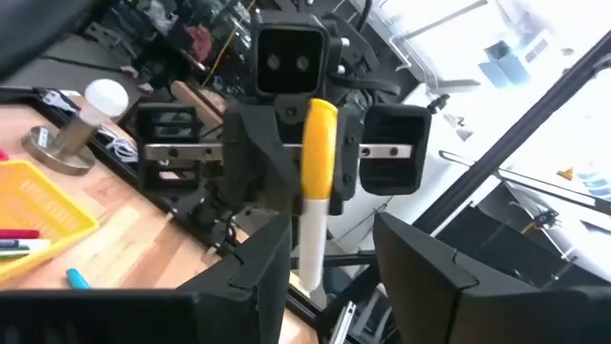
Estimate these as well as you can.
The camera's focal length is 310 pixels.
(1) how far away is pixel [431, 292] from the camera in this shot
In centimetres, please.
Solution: 6.9 centimetres.
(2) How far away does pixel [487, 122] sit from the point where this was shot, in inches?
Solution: Somewhere near 150.2 inches.
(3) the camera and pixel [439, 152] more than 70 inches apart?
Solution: Yep
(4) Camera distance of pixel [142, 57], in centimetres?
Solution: Roughly 394.8 centimetres.
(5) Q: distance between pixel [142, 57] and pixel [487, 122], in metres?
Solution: It's about 4.444 metres.
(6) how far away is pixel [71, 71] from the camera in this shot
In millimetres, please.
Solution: 2967 millimetres or so.
